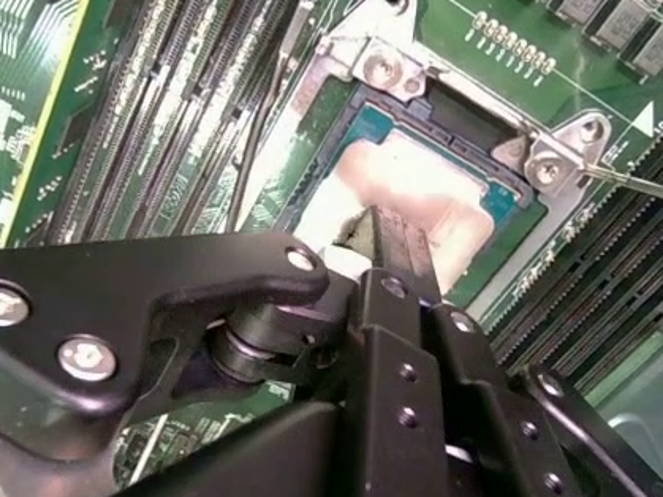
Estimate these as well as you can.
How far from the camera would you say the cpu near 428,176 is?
153mm

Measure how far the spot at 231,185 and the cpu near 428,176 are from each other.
50mm

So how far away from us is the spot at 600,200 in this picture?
162mm

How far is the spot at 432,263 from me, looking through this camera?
163mm

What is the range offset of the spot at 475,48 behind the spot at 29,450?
77mm

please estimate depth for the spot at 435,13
142mm

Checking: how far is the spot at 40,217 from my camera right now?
152mm

